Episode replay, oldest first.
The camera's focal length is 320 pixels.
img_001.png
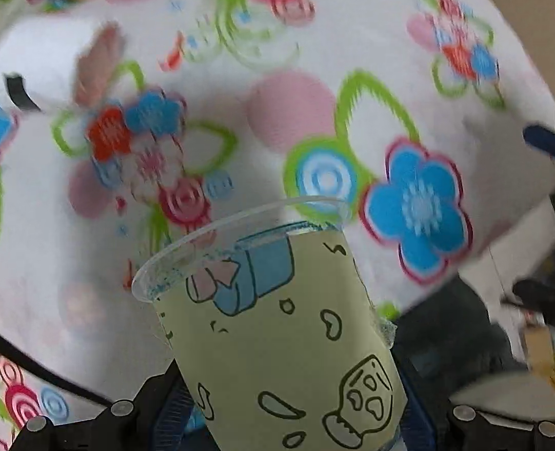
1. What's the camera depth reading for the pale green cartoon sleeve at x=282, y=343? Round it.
approximately 7 cm
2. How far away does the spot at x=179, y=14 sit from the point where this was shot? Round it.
approximately 19 cm
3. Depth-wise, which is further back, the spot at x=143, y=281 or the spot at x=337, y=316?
the spot at x=143, y=281
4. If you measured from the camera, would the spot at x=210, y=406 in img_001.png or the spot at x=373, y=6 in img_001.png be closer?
the spot at x=210, y=406 in img_001.png
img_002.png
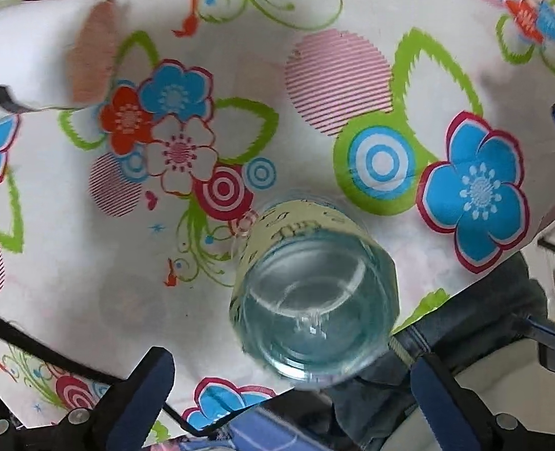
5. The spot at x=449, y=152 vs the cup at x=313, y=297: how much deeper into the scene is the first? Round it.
approximately 6 cm
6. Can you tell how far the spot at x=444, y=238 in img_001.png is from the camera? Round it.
approximately 19 cm
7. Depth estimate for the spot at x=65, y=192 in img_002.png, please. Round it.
approximately 16 cm
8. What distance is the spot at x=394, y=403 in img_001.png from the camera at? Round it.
approximately 7 cm
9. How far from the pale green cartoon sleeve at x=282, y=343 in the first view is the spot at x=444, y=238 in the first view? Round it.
approximately 17 cm
